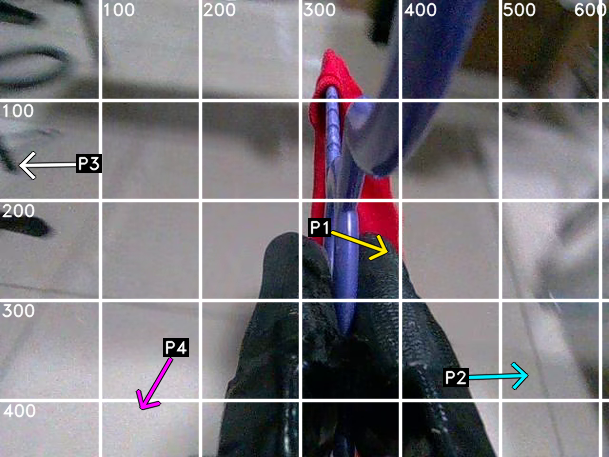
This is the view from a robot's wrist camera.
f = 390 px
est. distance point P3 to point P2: 136.2 centimetres
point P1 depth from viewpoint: 7.7 centimetres
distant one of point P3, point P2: point P3
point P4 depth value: 71.4 centimetres
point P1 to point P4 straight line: 78.8 centimetres
